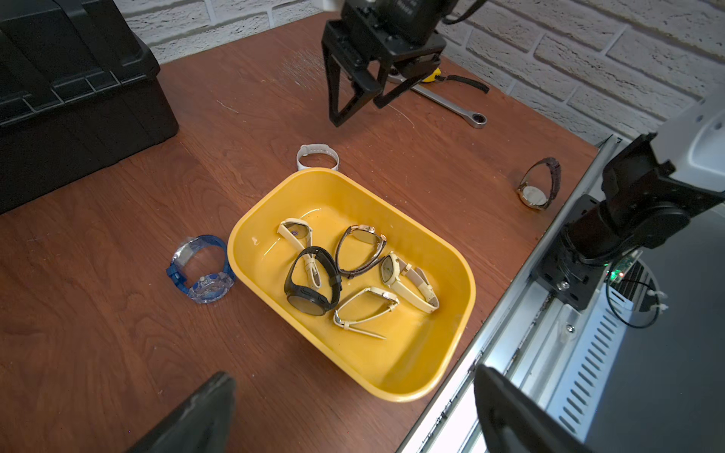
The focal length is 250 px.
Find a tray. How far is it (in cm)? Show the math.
Pixel: (396, 367)
Opposite edges: (265, 196), (452, 354)
Size in pixels = √((452 - 265)² + (354 - 196)²) = 245 px
True size ≈ 24.3 cm
Depth = focal length × true size / size in pixels = 250 × 24.3 / 245 = 24.8 cm
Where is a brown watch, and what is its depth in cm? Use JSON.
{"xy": [532, 195], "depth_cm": 40.3}
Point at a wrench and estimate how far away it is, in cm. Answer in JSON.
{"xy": [474, 118], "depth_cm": 49.5}
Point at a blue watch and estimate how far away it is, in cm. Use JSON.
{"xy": [212, 285], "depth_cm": 27.3}
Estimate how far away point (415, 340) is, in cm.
28.3
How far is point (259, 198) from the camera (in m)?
0.364
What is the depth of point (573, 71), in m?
0.502
